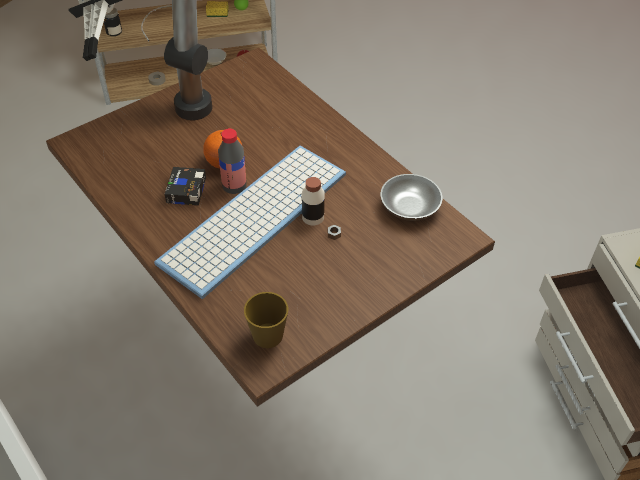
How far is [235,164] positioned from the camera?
5.200 ft

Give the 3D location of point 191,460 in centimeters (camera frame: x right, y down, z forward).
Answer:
(-36.5, 62.7, 221.8)

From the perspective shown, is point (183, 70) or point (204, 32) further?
point (204, 32)

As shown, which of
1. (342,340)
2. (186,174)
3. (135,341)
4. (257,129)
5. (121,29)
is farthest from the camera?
(121,29)

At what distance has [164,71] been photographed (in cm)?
336.9

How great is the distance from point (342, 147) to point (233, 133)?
0.961ft

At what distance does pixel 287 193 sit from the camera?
1.625 metres

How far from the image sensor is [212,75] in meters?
1.910

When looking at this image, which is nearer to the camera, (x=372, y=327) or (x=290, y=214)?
(x=372, y=327)

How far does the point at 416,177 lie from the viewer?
5.387 feet

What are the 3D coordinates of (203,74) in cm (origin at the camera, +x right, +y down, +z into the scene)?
(-28.6, -40.6, 191.2)

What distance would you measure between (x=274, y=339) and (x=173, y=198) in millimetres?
419

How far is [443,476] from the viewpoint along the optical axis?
2.194 m

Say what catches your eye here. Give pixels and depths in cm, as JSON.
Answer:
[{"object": "cup", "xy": [266, 315], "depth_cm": 141.2}, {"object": "bottle", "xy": [232, 163], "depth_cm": 158.1}]

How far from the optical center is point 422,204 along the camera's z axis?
64.02 inches

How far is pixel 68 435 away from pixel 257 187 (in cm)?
109.9

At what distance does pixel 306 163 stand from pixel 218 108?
29.1 centimetres

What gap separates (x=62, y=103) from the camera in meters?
3.243
